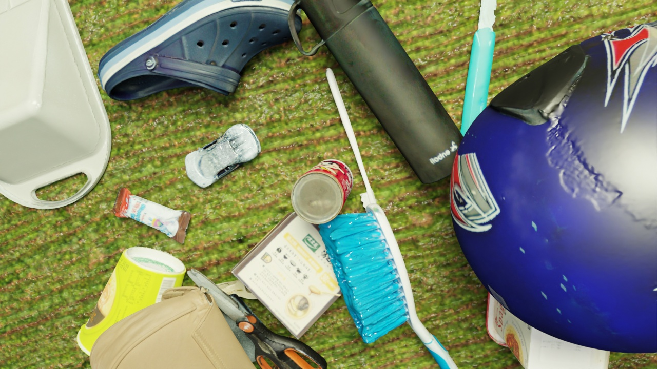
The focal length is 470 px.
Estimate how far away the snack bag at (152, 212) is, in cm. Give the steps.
Endpoints: (116, 201), (186, 228)
True span ≈ 9.9 cm
Span in the image = √((186 - 116)² + (228 - 201)²) = 75 px
Distance = focal length · true span / span in the image = 470 · 9.9 / 75 = 62.0 cm
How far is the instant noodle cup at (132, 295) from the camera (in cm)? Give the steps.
Endpoints: (77, 341), (182, 261)
True span ≈ 16.8 cm
Span in the image = √((182 - 77)² + (341 - 261)²) = 132 px
Distance = focal length · true span / span in the image = 470 · 16.8 / 132 = 59.8 cm
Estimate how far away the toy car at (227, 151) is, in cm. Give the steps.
Endpoints: (187, 175), (255, 134)
True span ≈ 10.0 cm
Span in the image = √((255 - 187)² + (175 - 134)²) = 79 px
Distance = focal length · true span / span in the image = 470 · 10.0 / 79 = 59.5 cm
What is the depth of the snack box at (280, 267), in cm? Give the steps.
Endpoints: (262, 239), (329, 307)
True span ≈ 11.6 cm
Span in the image = √((329 - 262)² + (307 - 239)²) = 95 px
Distance = focal length · true span / span in the image = 470 · 11.6 / 95 = 57.4 cm
